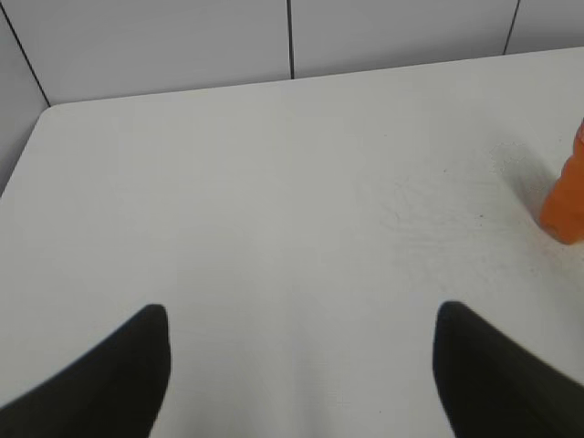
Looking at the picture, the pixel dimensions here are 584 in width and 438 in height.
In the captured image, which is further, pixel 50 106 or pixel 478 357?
pixel 50 106

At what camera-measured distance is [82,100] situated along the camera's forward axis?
2.253 feet

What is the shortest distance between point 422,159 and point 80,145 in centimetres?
44.3

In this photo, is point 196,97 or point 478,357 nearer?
point 478,357

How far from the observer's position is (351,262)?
441 millimetres

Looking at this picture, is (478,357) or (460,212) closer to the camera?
(478,357)

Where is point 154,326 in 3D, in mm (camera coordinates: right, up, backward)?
(-31, -28, -103)

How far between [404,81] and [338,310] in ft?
1.358

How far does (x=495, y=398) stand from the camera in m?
0.085

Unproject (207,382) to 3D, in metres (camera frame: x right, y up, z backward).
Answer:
(-0.068, -0.143, -0.362)

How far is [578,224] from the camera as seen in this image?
426 mm

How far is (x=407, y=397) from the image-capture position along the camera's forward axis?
34.7cm

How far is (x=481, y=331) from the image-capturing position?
0.095 meters

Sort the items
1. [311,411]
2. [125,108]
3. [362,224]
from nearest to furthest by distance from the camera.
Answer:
[311,411]
[362,224]
[125,108]

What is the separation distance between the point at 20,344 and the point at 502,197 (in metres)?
0.495

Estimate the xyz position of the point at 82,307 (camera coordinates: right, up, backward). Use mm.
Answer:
(-194, -96, -418)

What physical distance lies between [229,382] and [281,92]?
0.443 meters

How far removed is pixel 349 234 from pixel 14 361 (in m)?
0.323

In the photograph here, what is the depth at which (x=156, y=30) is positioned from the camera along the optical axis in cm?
63.2

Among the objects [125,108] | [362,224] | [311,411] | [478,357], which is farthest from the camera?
[125,108]

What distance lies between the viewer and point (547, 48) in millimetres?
745

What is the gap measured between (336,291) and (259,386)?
0.110 meters

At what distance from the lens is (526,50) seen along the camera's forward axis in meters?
0.742
